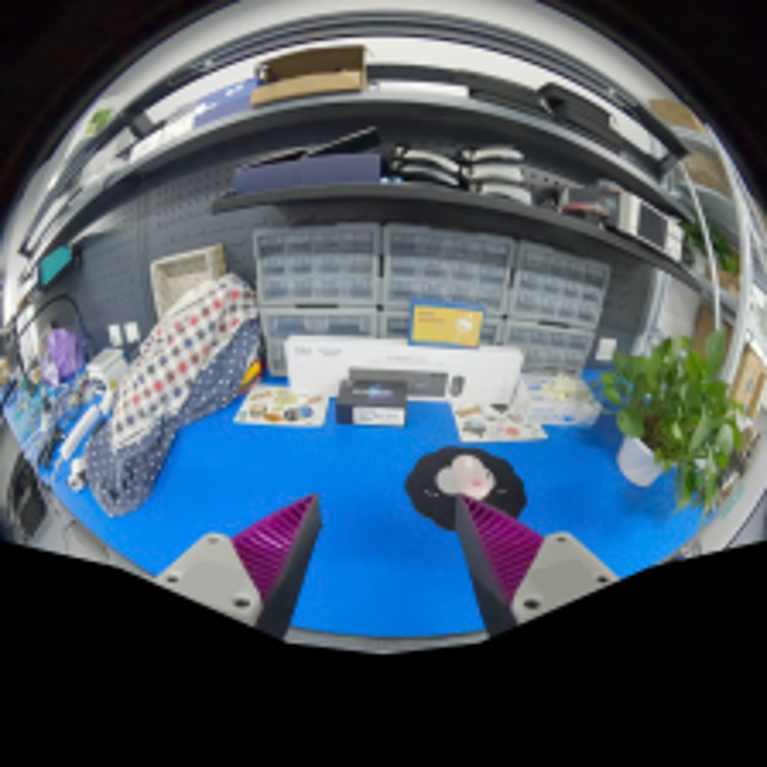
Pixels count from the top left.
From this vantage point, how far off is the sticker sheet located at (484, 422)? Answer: Approx. 25 in
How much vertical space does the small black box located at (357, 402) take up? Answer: Approx. 2 in
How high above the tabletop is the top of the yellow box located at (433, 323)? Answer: Approx. 9 in
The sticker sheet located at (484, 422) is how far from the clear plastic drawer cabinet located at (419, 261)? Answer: Approx. 15 in
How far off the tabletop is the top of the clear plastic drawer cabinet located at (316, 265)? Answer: Approx. 15 in
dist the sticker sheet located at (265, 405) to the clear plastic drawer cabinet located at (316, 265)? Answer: Approx. 14 in
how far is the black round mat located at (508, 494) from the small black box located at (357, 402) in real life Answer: Approx. 14 in
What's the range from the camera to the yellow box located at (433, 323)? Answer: Approx. 24 in
